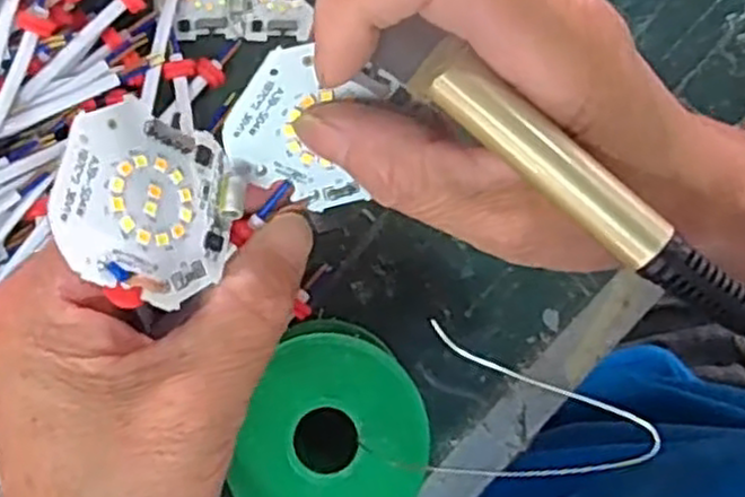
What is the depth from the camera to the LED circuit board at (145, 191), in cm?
19.4
